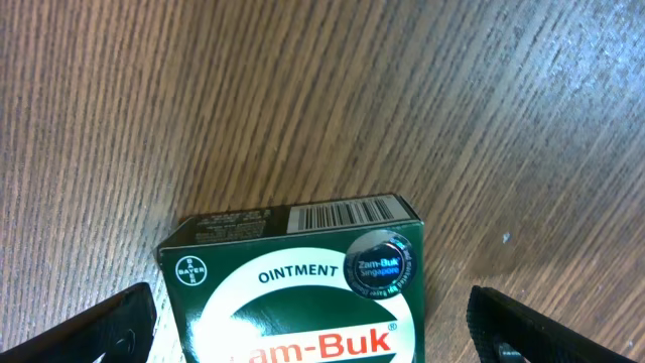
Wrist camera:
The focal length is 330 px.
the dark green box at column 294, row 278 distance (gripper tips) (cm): 2
